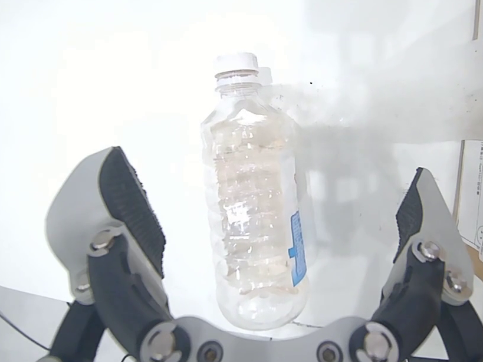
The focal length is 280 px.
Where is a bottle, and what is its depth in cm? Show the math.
Location: (248, 140)
Opposite edges: (241, 53), (264, 329)
Apparent size = √((264 − 241)² + (329 − 53)²) = 277 px
Real size ≈ 17.7 cm
Depth = focal length × real size ÷ apparent size = 280 × 17.7 ÷ 277 = 17.9 cm
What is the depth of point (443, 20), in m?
0.202
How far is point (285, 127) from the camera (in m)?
0.182
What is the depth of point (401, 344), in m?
0.062
